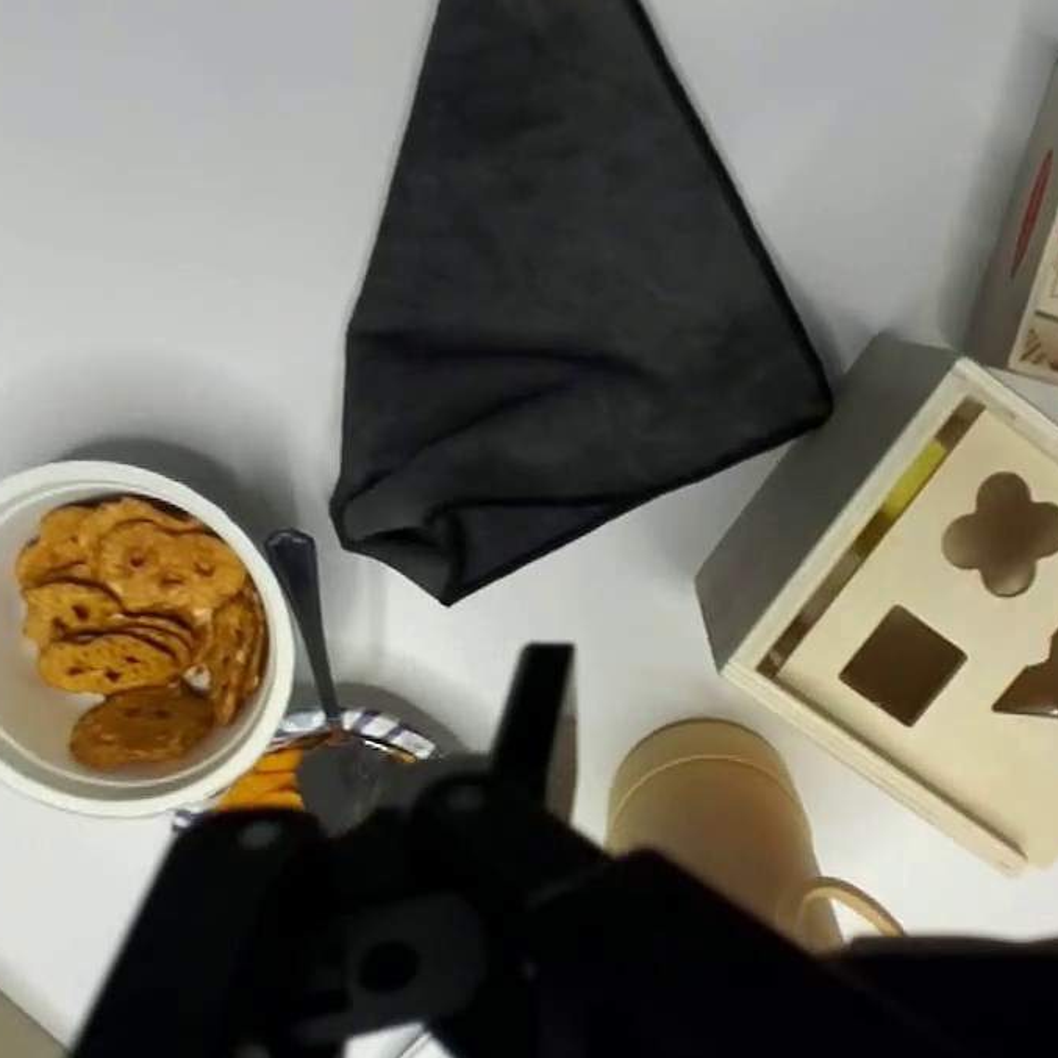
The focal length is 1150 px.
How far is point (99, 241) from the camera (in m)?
0.50
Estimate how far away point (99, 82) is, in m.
0.48
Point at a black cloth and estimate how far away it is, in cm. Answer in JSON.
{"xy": [575, 299], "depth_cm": 50.4}
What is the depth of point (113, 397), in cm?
51.1
